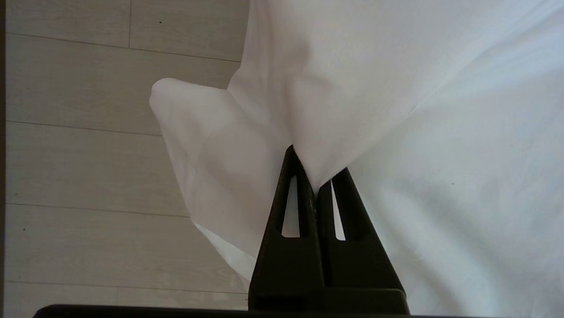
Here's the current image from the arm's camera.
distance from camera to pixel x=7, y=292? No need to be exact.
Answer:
Pixel x=7, y=292 sits about 744 mm away.
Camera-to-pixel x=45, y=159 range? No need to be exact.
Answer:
Looks like 676 mm.
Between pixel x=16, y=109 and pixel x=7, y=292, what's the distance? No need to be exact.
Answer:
Roughly 475 mm in a straight line.
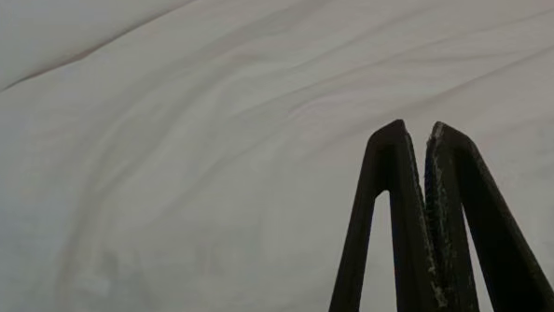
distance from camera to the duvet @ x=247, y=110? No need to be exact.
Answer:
The duvet @ x=247, y=110 sits about 443 mm away.
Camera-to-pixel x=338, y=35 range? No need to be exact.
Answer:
Looks like 496 mm.
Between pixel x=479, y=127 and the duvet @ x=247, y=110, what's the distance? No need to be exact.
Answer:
Roughly 165 mm in a straight line.
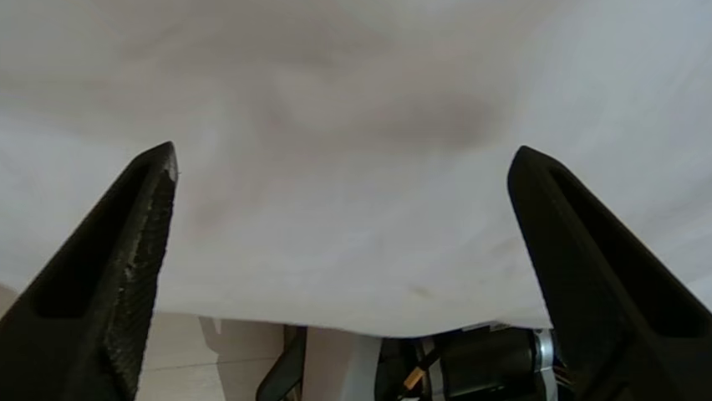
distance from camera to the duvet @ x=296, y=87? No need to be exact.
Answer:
The duvet @ x=296, y=87 sits about 121 mm away.
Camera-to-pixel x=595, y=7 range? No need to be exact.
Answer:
Looks like 113 mm.
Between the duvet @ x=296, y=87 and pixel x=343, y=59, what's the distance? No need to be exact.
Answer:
Roughly 13 mm in a straight line.
